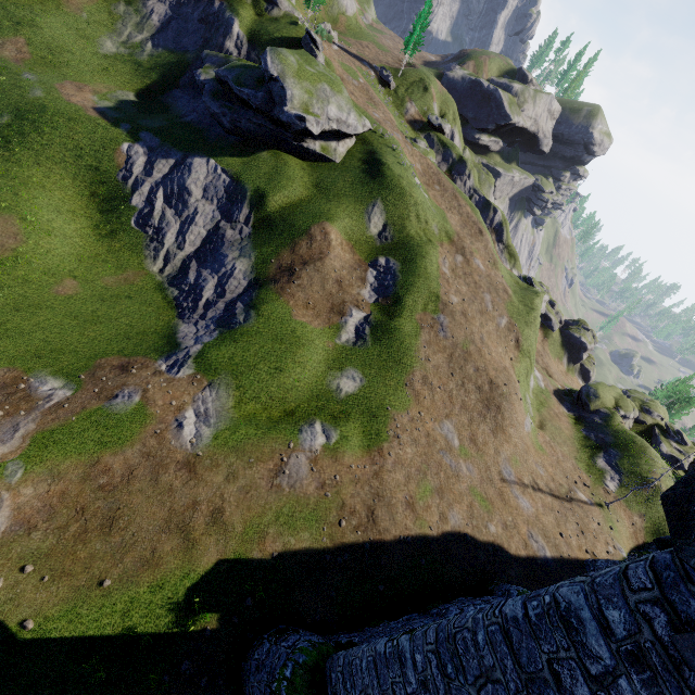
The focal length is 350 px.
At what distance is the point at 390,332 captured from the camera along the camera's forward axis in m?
28.0

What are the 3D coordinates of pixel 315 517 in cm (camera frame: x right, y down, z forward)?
(-159, 844, 1725)

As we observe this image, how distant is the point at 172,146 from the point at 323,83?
15.5m

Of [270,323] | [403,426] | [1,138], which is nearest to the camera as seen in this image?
[403,426]

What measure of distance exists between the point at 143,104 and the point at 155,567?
43479 millimetres

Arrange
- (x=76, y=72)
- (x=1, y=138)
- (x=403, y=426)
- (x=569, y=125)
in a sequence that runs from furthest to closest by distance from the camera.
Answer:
(x=569, y=125) > (x=76, y=72) > (x=1, y=138) > (x=403, y=426)

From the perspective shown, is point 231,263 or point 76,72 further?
point 76,72

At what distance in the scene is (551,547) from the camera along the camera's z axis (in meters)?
21.4

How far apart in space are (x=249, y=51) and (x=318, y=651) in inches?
2080

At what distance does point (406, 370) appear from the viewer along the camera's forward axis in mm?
26359

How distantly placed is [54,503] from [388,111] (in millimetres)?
53656

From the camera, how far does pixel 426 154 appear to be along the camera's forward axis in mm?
45500

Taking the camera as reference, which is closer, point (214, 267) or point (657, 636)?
point (657, 636)

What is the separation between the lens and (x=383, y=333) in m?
27.9

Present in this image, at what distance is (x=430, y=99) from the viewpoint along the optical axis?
182 ft

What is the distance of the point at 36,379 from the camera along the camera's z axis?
1914 centimetres

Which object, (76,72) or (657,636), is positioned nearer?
(657,636)

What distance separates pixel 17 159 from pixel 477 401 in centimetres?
4207

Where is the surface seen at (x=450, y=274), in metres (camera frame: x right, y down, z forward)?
(10.23, -7.30, 34.62)

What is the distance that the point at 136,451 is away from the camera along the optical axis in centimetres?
1694

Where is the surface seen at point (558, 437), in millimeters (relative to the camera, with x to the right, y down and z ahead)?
(19811, 8403, 32594)

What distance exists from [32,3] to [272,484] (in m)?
53.5

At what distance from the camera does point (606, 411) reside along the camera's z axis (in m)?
37.6
